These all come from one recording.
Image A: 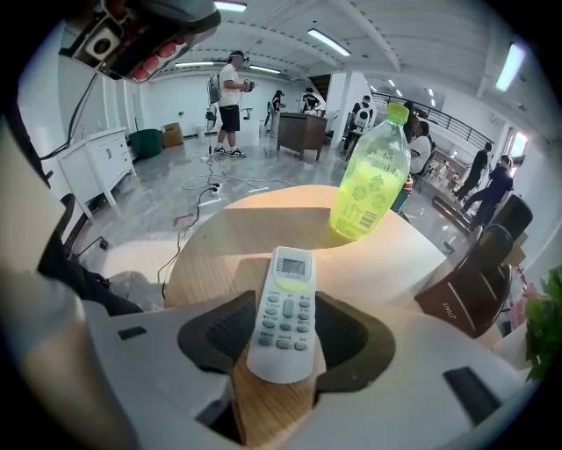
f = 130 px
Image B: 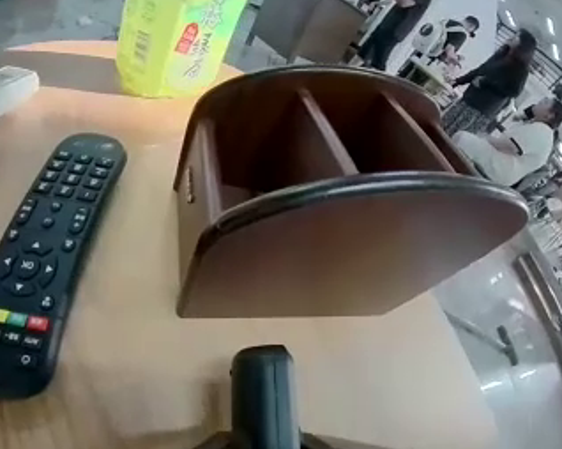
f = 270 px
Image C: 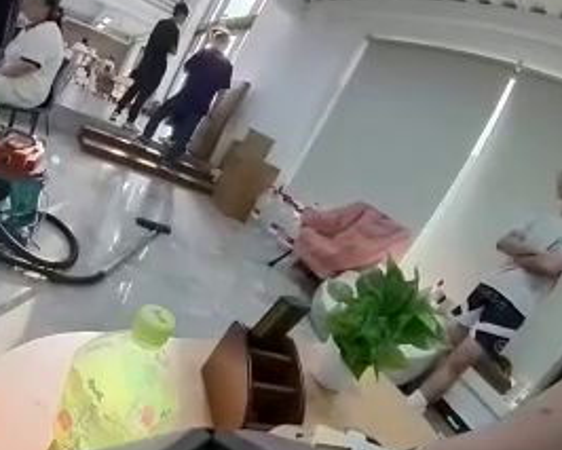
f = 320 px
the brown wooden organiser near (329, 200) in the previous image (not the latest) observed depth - 0.081 metres.
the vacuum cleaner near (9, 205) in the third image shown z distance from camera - 1.004 metres.
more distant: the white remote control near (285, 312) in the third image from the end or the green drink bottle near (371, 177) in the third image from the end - The green drink bottle.
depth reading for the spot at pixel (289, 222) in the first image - 0.224 metres.
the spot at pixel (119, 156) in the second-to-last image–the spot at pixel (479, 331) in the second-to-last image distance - 1.614 metres.
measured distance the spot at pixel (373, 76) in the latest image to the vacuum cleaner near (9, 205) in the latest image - 3.511 metres.
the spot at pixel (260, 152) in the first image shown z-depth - 2.298 metres.
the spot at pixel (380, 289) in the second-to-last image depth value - 0.144 metres.
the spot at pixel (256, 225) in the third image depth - 3.453 metres.
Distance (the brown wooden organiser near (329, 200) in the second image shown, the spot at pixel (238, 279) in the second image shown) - 0.050 metres.
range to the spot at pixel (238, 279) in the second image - 0.105 metres.
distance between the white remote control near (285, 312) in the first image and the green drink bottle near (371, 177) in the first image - 0.176 metres.
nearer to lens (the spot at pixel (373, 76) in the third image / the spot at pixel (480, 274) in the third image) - The spot at pixel (480, 274) in the third image.
